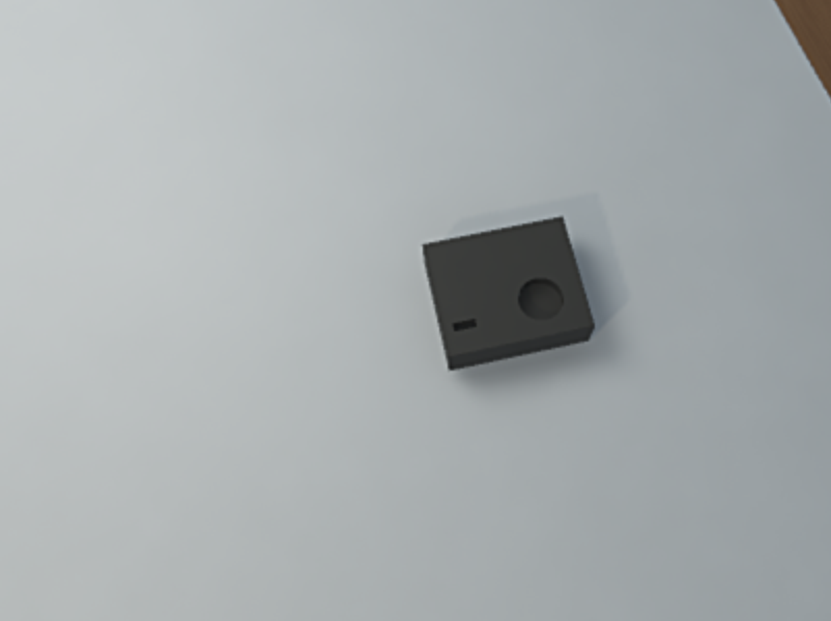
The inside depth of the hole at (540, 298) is 0.7 cm.
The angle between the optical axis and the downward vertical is 21 degrees.
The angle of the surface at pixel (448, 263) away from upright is 90 degrees.
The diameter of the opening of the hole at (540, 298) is 2.2 cm.
